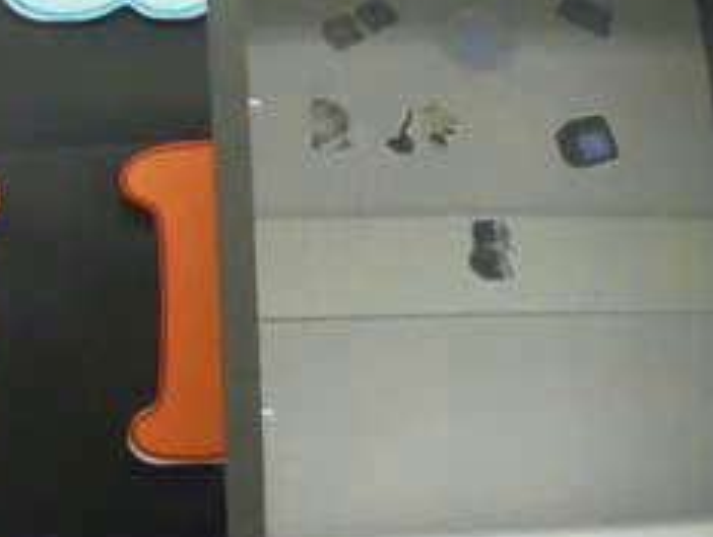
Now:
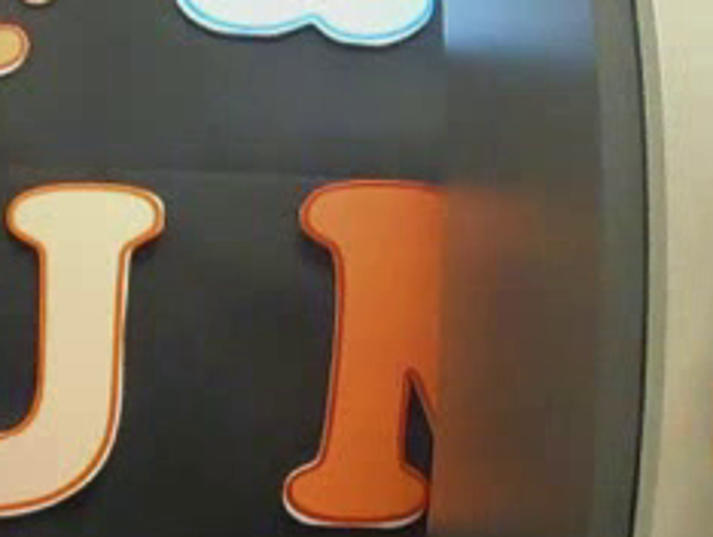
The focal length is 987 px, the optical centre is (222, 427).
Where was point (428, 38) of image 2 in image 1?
[211, 9]
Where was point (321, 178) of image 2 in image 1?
[138, 146]
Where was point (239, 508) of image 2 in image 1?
[91, 454]
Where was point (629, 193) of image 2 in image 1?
[237, 136]
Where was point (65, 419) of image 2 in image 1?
out of view
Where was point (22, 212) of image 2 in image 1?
out of view
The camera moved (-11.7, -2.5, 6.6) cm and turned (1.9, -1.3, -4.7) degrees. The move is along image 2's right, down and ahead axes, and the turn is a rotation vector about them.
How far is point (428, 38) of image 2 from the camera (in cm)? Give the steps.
Match in image 1: (211, 9)
Lens distortion: too large to triangulate
Estimated depth ≈ 81.1 cm
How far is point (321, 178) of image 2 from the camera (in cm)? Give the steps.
Match in image 1: (138, 146)
Lens distortion: too large to triangulate
Estimated depth ≈ 80.3 cm
